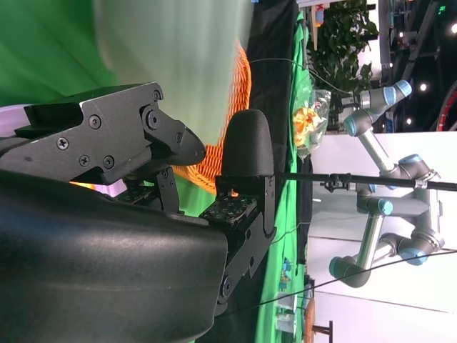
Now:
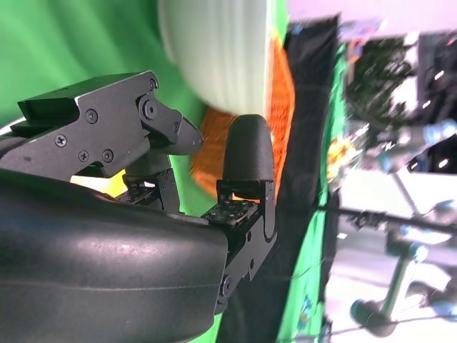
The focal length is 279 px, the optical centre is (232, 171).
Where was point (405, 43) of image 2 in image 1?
[368, 3]
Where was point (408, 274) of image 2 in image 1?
[377, 227]
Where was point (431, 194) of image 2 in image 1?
[398, 151]
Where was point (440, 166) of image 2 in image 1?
[407, 123]
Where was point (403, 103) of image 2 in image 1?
[369, 65]
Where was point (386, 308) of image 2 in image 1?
[360, 261]
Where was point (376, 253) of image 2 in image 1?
[349, 212]
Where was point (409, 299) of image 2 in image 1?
[380, 250]
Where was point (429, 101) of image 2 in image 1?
[393, 60]
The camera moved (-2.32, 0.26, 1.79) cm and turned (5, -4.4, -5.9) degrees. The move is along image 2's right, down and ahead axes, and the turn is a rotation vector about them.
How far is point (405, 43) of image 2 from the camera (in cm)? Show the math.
Match in image 1: (368, 3)
Lens distortion: small
With the camera's turn undone = (368, 3) rotated by (-5, 4.4, 5.9) degrees = (404, 44)
Disparity in x = 404 - 405 = -1 px, too small to triangulate
Depth ≈ 427.7 cm
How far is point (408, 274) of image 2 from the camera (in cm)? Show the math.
Match in image 1: (377, 227)
Lens distortion: small
With the camera's turn undone = (377, 227) rotated by (-5, 4.4, 5.9) degrees = (401, 273)
Disparity in x = 401 - 408 = -7 px, too small to triangulate
Depth ≈ 124.4 cm
